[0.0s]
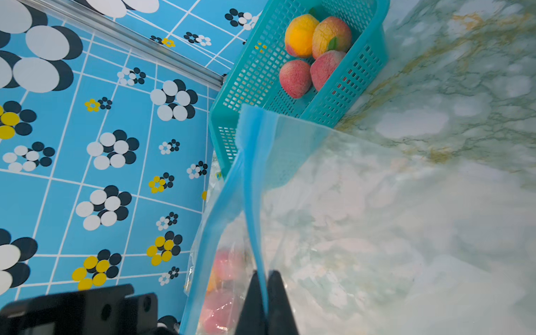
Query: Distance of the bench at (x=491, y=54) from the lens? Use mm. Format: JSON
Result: {"result_mm": 270}
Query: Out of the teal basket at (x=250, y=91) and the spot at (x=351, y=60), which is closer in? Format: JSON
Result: {"result": "spot at (x=351, y=60)"}
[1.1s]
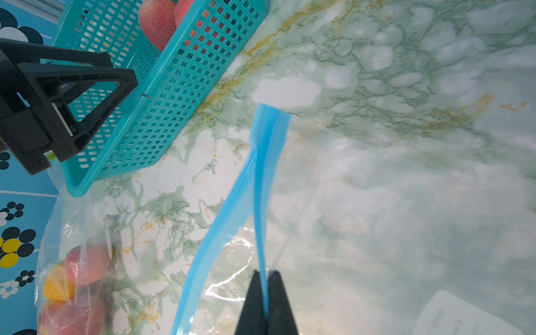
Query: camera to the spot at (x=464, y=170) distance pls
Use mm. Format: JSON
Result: {"result_mm": 193}
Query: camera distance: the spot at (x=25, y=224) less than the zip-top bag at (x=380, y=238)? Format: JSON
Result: {"result": false}
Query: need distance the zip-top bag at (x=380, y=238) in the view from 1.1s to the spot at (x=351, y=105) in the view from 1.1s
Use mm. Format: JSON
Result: {"result_mm": 116}
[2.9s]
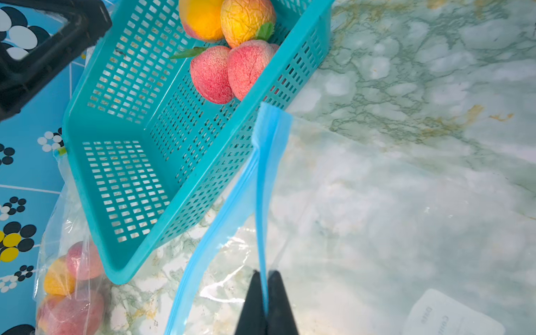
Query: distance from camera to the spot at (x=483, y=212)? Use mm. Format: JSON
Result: {"result_mm": 194}
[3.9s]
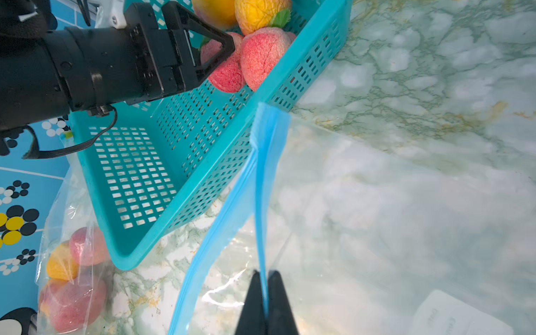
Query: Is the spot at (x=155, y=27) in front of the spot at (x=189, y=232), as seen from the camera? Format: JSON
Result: {"result": true}
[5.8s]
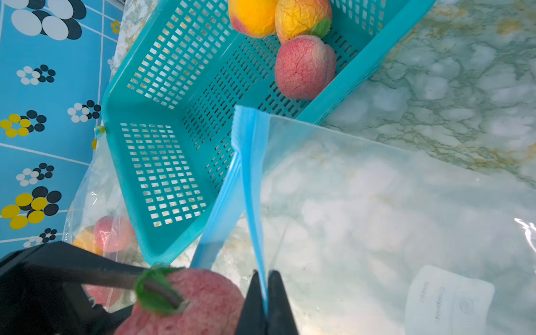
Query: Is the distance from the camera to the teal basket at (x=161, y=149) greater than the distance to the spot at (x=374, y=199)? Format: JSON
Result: {"result": true}
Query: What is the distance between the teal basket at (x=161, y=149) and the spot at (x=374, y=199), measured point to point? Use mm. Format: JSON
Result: {"result_mm": 293}
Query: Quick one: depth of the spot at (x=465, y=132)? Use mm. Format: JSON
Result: {"result_mm": 221}
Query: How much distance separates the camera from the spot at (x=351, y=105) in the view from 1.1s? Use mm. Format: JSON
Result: {"result_mm": 234}
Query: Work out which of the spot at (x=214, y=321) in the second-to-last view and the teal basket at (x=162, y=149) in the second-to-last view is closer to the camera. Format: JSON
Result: {"result": "spot at (x=214, y=321) in the second-to-last view"}
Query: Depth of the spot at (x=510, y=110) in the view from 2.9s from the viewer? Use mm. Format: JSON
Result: {"result_mm": 191}
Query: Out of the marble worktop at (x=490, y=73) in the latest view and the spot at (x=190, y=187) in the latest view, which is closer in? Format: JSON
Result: {"result": "marble worktop at (x=490, y=73) in the latest view"}
